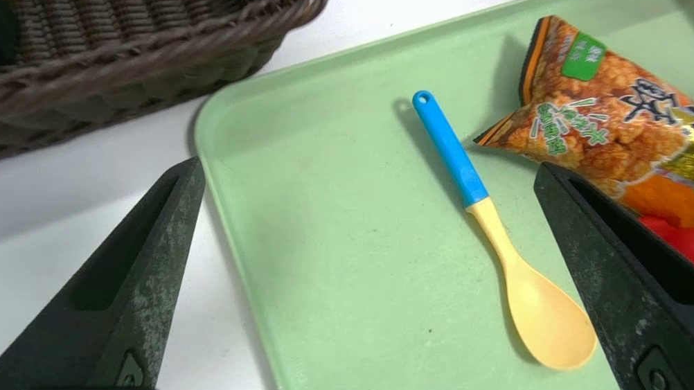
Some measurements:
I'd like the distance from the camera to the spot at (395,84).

30.0 centimeters.

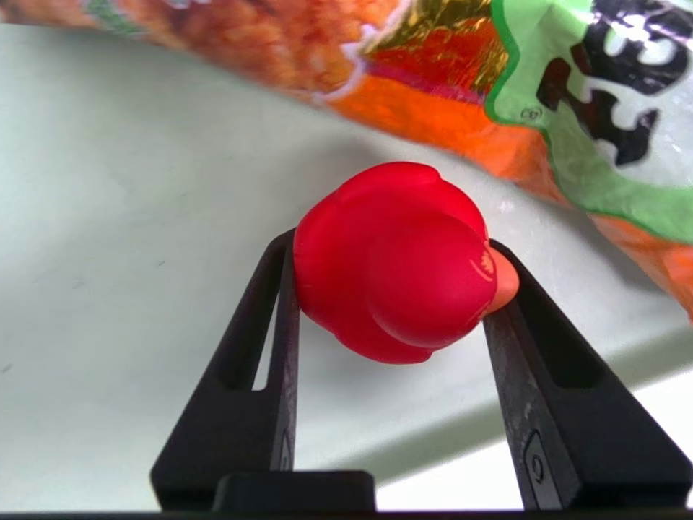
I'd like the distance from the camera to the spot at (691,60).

7.3 centimeters.

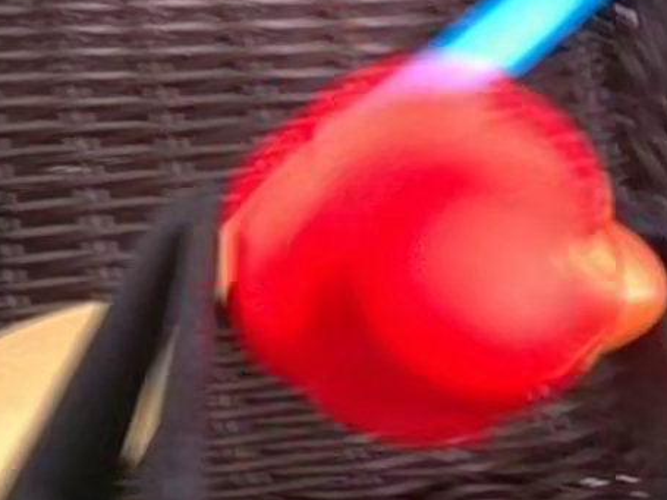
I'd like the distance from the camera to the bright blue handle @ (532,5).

19.3 centimeters.

